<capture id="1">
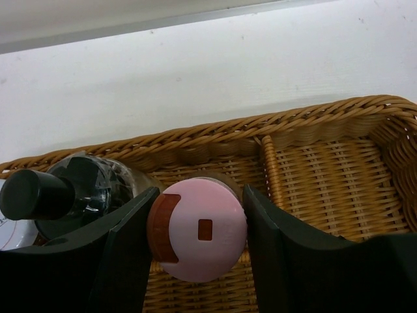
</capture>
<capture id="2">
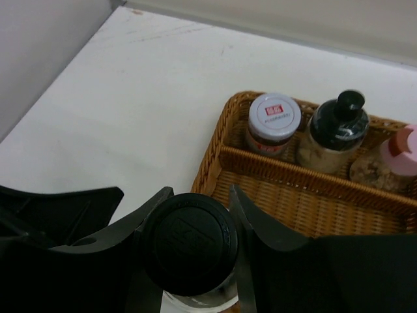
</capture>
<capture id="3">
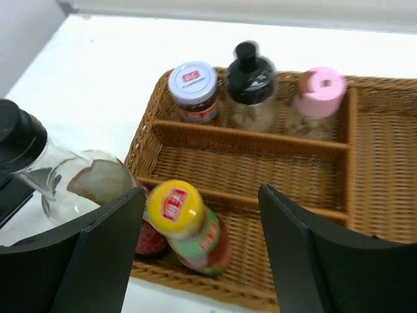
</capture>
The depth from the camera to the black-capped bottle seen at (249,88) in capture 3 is 29 cm.
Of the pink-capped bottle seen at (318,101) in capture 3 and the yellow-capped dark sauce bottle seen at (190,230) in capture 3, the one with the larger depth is the pink-capped bottle.
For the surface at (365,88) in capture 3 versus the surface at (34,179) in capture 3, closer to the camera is the surface at (34,179) in capture 3.
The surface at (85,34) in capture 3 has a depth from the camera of 58 cm.
